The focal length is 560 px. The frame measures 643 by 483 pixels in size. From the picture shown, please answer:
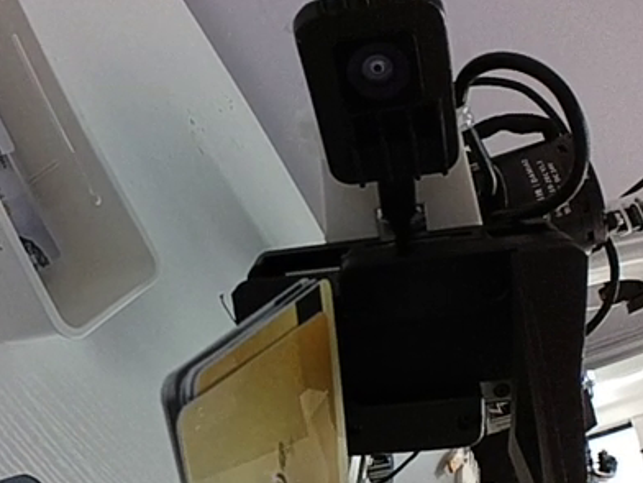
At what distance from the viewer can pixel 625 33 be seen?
2.001 ft

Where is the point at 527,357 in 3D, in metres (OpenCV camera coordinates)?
(0.053, 0.028, 0.135)

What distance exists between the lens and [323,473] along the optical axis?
0.377 ft

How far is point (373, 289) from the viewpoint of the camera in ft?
0.549

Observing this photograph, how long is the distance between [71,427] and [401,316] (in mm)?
224

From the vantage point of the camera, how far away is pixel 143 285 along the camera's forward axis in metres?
0.302

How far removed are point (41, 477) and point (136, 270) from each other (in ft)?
0.430

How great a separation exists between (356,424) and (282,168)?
0.566 metres

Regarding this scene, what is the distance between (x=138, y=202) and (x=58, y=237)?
0.118 m

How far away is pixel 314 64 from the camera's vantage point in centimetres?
13.7

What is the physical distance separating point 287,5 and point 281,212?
0.261 m

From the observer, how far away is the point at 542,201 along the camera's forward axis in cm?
23.2

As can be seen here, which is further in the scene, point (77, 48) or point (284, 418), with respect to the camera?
point (77, 48)

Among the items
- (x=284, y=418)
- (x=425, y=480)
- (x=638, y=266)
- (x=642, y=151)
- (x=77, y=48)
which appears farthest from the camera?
(x=425, y=480)

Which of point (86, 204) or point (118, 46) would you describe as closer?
point (86, 204)

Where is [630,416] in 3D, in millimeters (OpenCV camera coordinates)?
(3122, 1648, 4828)

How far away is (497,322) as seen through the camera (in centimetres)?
16.3

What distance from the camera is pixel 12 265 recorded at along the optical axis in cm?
23.2

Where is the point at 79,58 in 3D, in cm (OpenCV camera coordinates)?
(-19.6, -15.5, 41.7)

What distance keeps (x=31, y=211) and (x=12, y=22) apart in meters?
0.120

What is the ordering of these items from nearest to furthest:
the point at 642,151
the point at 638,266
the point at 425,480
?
the point at 638,266
the point at 642,151
the point at 425,480

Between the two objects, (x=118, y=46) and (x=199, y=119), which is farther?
(x=199, y=119)

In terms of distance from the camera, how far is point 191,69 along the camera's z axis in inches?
23.09
